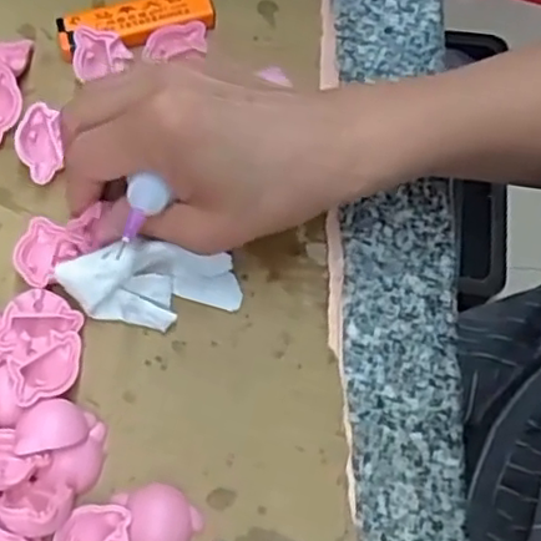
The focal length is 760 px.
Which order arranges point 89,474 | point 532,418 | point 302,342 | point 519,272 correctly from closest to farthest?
point 89,474, point 302,342, point 532,418, point 519,272

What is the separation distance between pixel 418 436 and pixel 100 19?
9.88 inches

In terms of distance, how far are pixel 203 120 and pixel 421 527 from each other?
0.186 m

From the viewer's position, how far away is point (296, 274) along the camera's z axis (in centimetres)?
34.9

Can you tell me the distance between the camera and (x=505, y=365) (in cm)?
43.4

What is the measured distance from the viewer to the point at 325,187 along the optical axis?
0.300m

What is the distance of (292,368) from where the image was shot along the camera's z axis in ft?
1.104

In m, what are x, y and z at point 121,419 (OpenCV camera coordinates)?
(-0.064, 0.064, 0.321)

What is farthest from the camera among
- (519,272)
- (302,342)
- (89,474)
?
(519,272)

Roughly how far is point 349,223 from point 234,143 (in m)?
0.102

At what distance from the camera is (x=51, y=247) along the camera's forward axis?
33.3 cm

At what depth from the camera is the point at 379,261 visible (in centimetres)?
36.1

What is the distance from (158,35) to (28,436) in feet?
0.675

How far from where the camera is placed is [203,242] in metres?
0.303

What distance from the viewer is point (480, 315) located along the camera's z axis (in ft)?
1.571

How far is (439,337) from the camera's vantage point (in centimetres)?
34.9

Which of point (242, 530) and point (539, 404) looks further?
point (539, 404)

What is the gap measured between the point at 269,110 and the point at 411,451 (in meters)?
0.155

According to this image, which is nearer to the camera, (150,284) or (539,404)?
(150,284)

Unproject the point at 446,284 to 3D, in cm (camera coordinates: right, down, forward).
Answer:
(8.0, 0.6, 35.9)

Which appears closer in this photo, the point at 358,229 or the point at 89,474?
the point at 89,474

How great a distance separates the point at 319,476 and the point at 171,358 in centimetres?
8.0

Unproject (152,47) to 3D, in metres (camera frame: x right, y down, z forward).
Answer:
(-0.059, -0.111, 0.371)
